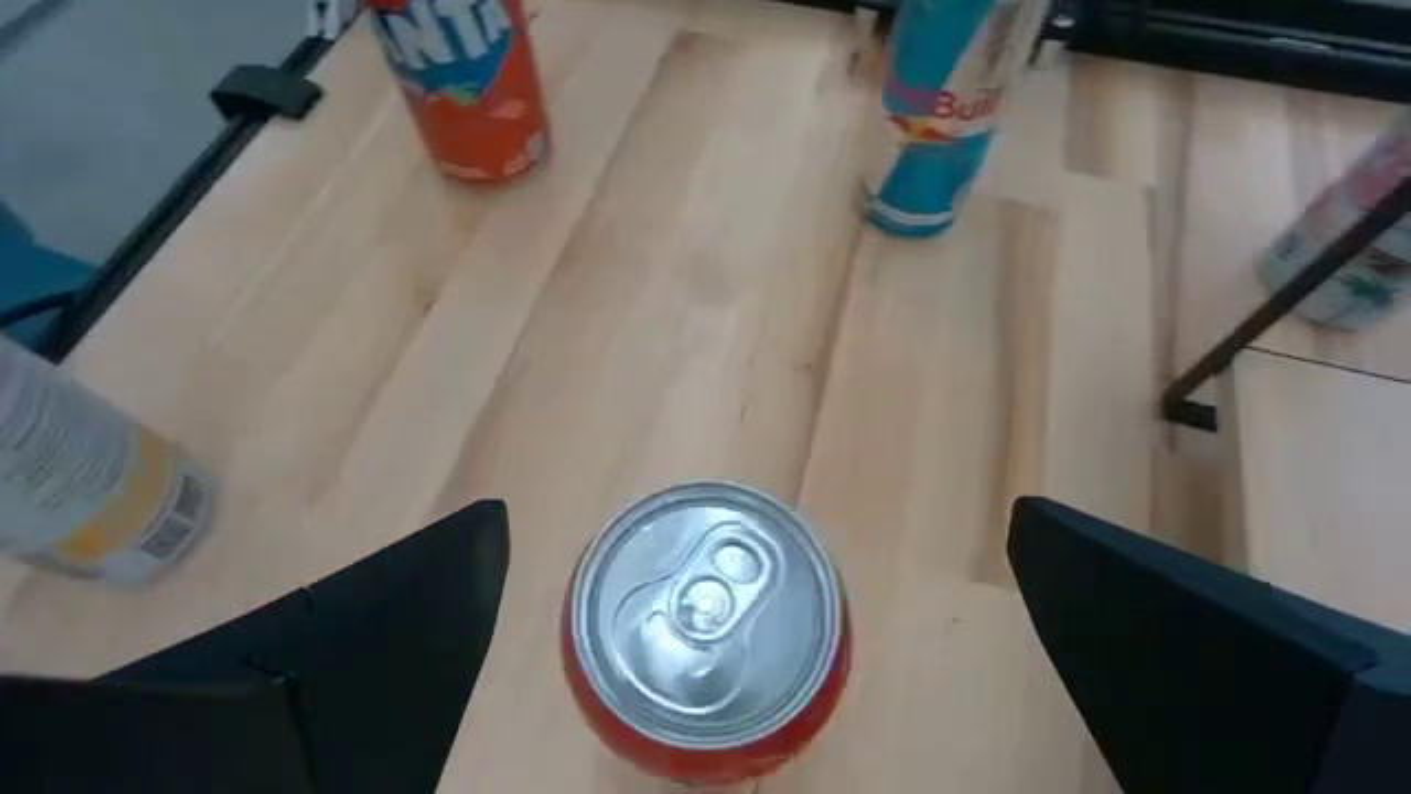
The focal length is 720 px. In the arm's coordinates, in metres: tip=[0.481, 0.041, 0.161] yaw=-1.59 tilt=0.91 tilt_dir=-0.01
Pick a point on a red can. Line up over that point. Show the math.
Red can: pixel (706, 636)
Spot straight below the gripper: (756, 601)
Error right in the image: about -0.010 m
Error up in the image: about -0.007 m
Image right, in the arm's axes = (cos(yaw), sin(yaw)) = (cos(-1.59), sin(-1.59)) = (-0.019, -1.000)
Image up, in the arm's axes = (-sin(yaw), cos(yaw)) = (1.000, -0.019)
Move = error right * image right + error up * image up = -0.010 * (-0.019, -1.000) + (-0.007) * (1.000, -0.019) = (-0.007, 0.010) m
Goal = tip + move = (0.481, 0.041) + (-0.007, 0.010) = (0.474, 0.051) m
Length of the move = sqrt((-0.007)^2 + 0.010^2) = 0.012 m
Lined up before the move (within 0.02 m)? 0.012 < 0.02, so yes
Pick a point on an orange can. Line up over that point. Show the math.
Orange can: pixel (464, 89)
Spot straight below the gripper: (756, 601)
Error right in the image: about -0.119 m
Error up in the image: about 0.241 m
Image right, in the arm's axes = (cos(yaw), sin(yaw)) = (cos(-1.59), sin(-1.59)) = (-0.019, -1.000)
Image up, in the arm's axes = (-sin(yaw), cos(yaw)) = (1.000, -0.019)
Move = error right * image right + error up * image up = -0.119 * (-0.019, -1.000) + 0.241 * (1.000, -0.019) = (0.243, 0.114) m
Goal = tip + move = (0.481, 0.041) + (0.243, 0.114) = (0.724, 0.155) m
Length of the move = sqrt(0.243^2 + 0.114^2) = 0.268 m
Lined up before the move (within 0.02 m)? 0.268 >= 0.02, so no
